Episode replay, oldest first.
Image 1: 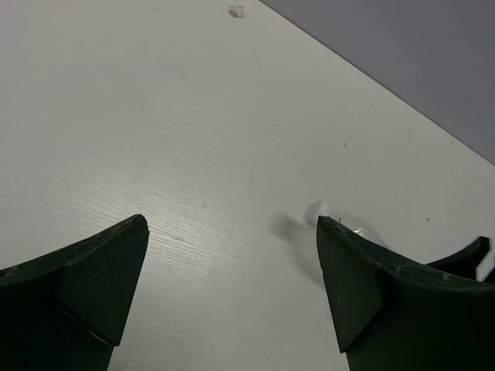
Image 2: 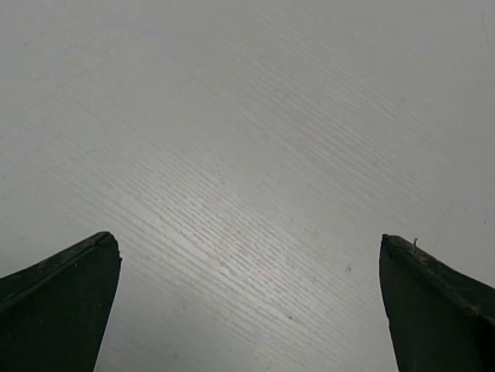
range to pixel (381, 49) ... 0.36 m
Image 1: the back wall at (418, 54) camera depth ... 0.49 m
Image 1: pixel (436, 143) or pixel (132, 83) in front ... Pixel (132, 83)
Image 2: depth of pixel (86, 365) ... 0.12 m
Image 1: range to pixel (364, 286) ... 0.09 m
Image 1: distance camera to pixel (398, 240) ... 0.48 m
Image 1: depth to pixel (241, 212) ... 0.38 m
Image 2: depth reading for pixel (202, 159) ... 0.30 m
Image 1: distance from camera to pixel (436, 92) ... 0.55 m
